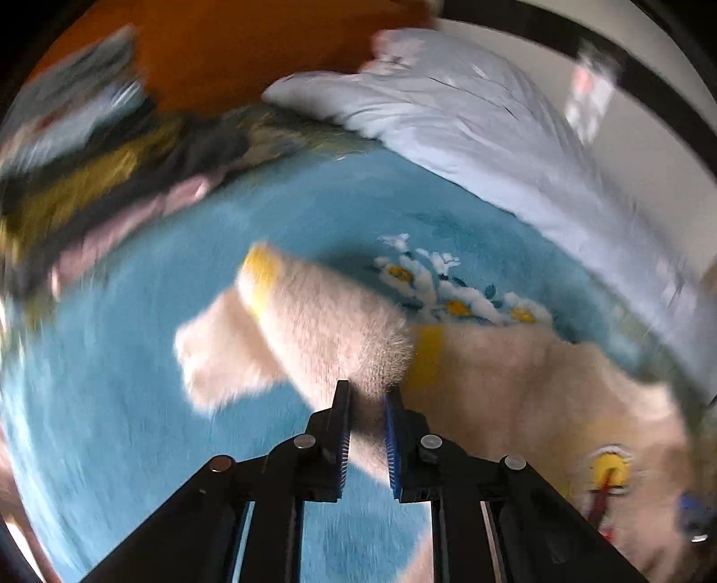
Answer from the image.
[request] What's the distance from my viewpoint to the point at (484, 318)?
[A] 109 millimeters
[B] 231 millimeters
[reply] B
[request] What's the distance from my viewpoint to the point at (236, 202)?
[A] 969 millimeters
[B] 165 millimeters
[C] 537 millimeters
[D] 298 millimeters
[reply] D
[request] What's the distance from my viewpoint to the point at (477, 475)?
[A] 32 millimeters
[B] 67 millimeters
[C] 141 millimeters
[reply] B
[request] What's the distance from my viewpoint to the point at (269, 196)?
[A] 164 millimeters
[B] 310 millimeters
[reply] B
